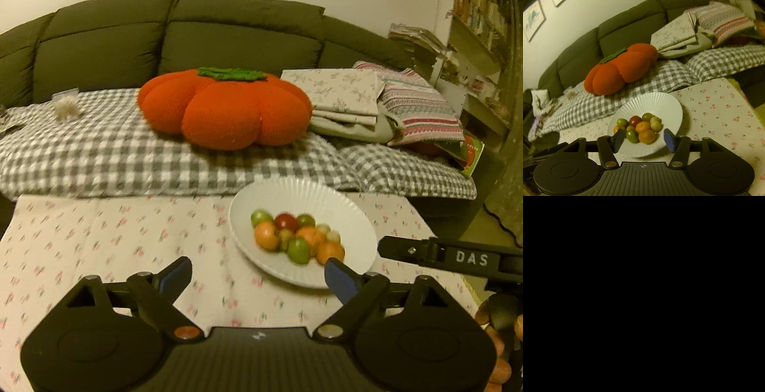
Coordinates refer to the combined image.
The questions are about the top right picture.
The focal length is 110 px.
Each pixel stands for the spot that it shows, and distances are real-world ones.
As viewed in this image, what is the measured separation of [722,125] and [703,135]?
0.055 metres

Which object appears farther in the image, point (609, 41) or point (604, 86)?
point (609, 41)

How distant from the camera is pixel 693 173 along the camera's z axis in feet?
0.155

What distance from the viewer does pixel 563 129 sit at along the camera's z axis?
1.623 feet

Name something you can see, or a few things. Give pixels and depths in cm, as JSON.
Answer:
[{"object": "white ribbed plate", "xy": [659, 102], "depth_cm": 33.2}, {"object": "orange pumpkin-shaped cushion", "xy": [621, 67], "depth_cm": 37.5}]

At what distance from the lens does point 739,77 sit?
320mm

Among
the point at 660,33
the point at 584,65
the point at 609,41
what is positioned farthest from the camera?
the point at 584,65

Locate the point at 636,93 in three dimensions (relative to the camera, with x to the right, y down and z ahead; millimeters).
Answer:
(-28, -40, 403)

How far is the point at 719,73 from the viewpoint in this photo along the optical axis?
32.0cm

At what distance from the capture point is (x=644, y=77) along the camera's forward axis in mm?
430

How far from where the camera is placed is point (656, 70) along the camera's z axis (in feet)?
1.461

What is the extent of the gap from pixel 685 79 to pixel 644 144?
0.244m

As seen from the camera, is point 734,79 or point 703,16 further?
point 703,16

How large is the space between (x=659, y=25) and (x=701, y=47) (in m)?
0.426

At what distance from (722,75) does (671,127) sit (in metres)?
0.273

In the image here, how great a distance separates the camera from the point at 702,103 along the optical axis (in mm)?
289

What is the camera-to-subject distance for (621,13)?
0.701 meters

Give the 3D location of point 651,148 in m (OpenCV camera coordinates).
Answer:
(0.015, 0.092, 0.222)
